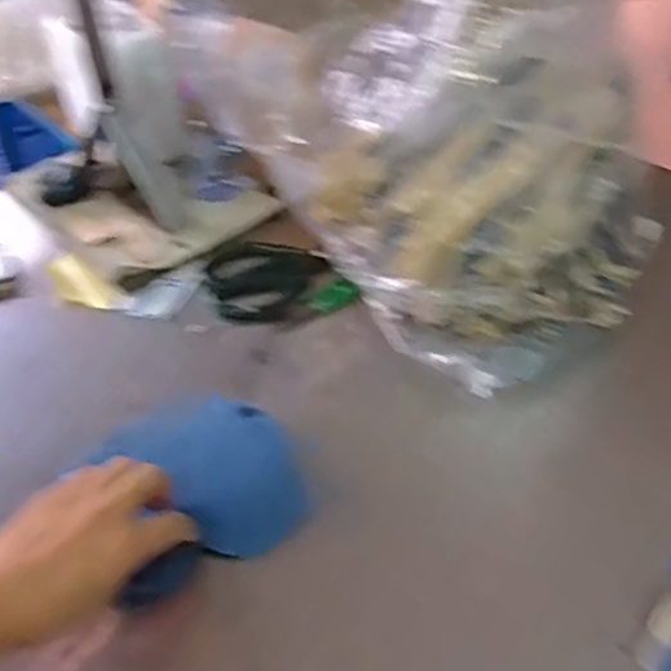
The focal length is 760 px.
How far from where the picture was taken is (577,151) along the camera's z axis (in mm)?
591

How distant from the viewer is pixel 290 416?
0.672m

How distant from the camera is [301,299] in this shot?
2.291ft

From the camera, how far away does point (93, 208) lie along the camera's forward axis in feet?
2.749

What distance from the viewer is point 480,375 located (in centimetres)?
59.7

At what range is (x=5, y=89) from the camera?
1074mm

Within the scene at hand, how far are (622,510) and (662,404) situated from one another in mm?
93

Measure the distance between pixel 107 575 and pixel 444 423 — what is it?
12.61 inches

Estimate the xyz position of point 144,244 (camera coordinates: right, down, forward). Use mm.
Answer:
(-193, -92, 743)

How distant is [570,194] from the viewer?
606 millimetres

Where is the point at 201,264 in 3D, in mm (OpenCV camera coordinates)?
(-136, -72, 750)

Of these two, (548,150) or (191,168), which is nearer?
(548,150)

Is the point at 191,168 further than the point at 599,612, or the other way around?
the point at 191,168

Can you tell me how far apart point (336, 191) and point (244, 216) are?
21.2cm

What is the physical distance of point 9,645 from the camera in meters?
0.399

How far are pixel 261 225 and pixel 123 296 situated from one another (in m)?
0.167

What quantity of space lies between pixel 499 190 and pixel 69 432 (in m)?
0.390

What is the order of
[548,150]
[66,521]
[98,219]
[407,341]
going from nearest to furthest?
1. [66,521]
2. [548,150]
3. [407,341]
4. [98,219]

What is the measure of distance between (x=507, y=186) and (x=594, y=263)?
104mm

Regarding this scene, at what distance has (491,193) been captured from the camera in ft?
1.941

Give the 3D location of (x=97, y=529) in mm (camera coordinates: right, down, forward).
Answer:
(-134, 108, 423)

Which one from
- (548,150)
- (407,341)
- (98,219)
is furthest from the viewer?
(98,219)

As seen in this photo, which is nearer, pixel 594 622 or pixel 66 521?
pixel 66 521
